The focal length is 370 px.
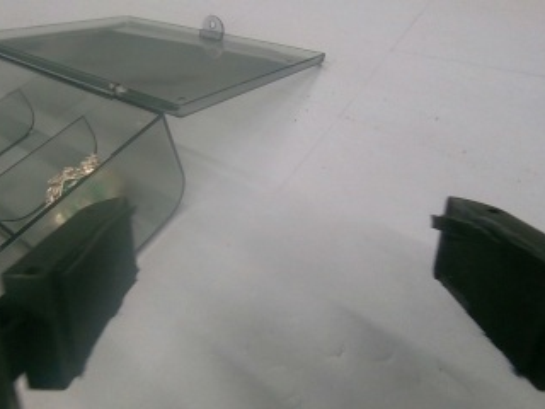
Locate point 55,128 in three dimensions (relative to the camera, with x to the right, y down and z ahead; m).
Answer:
(-0.117, -0.041, 0.193)

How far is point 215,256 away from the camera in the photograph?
14.3 centimetres

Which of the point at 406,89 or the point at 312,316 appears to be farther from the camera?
the point at 406,89

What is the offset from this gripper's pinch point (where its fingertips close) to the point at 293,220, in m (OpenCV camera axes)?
(0.005, 0.000, 0.039)

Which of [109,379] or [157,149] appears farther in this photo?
[157,149]

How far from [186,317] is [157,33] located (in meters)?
0.24

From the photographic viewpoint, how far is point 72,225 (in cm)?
7.3

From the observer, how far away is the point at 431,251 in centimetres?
13.8

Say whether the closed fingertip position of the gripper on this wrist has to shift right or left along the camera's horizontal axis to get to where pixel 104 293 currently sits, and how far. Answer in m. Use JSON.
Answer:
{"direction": "left", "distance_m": 0.037}

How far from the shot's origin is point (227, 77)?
0.745 ft

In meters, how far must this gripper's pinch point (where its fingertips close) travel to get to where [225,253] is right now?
0.04

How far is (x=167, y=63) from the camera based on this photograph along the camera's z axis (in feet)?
0.81

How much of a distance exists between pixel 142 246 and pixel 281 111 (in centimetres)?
10.3

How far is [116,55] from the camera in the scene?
0.26 m

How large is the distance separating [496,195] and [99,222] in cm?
14.8

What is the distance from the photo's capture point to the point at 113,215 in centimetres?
7.9

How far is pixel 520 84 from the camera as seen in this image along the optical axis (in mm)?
198

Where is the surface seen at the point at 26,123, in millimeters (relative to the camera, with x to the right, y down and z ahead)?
(-146, -48, 212)

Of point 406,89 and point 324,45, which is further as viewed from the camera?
point 324,45

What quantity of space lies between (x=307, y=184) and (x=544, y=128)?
0.11 m

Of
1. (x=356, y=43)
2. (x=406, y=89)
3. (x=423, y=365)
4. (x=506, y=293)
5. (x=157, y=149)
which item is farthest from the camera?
(x=356, y=43)

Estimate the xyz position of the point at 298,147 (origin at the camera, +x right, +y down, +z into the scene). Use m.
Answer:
(0.013, -0.028, 0.180)

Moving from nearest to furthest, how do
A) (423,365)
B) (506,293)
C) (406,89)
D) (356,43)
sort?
(506,293) < (423,365) < (406,89) < (356,43)

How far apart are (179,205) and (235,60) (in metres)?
0.12

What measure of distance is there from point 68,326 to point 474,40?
26.1 centimetres

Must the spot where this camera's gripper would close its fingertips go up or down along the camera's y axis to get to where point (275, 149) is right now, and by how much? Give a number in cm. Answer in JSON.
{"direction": "up", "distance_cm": 3.3}

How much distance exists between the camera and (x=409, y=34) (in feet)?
0.79
